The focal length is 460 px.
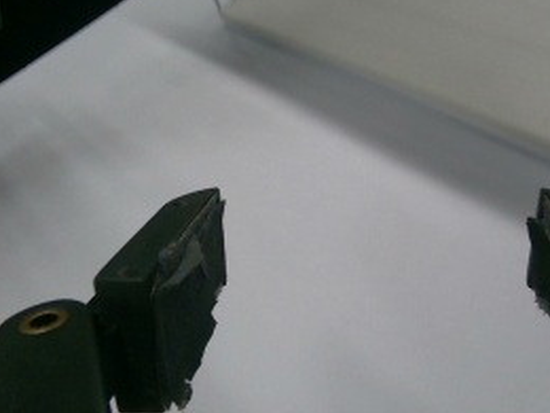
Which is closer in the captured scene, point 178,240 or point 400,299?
point 178,240

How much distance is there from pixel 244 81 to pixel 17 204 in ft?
0.668

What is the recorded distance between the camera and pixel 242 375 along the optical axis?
0.241 metres

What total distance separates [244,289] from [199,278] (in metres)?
0.186

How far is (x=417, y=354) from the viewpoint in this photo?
0.212 metres

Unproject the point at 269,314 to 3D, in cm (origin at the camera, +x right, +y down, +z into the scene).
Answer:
(-0.2, 5.9, 25.5)

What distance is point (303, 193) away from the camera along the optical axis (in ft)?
0.963

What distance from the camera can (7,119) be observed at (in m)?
0.476

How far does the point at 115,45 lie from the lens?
0.489 m

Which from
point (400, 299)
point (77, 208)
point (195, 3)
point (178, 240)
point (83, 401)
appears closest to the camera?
point (83, 401)

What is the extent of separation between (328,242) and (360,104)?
11.1cm

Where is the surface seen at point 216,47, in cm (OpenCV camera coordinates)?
(-5.2, -14.5, 42.5)

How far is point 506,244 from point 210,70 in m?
0.289

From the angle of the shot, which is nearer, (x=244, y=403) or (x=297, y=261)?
(x=244, y=403)

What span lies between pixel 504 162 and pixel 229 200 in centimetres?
17.5

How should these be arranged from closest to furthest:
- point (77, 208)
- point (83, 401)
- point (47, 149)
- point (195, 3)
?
point (83, 401) → point (77, 208) → point (47, 149) → point (195, 3)

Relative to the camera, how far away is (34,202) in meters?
0.387

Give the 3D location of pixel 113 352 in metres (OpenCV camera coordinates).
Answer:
(-0.024, 0.022, 0.073)

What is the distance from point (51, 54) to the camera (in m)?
0.524

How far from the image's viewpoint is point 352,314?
23.6 cm

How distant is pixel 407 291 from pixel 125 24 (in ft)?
1.404

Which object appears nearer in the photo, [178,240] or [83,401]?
[83,401]

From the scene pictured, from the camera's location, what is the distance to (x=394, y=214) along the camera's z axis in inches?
10.16
